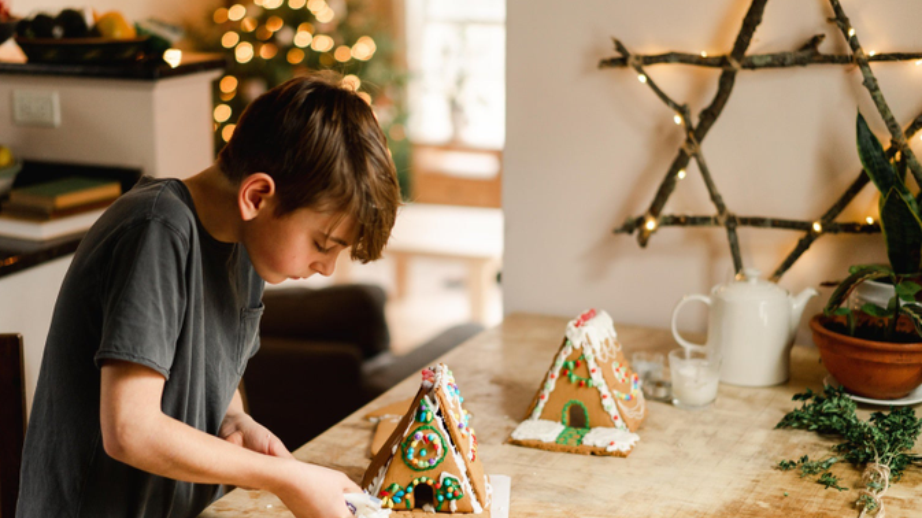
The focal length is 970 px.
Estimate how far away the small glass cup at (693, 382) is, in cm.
155.9
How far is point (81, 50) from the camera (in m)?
2.480
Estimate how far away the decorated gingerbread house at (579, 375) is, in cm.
147.1
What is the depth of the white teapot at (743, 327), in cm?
165.4
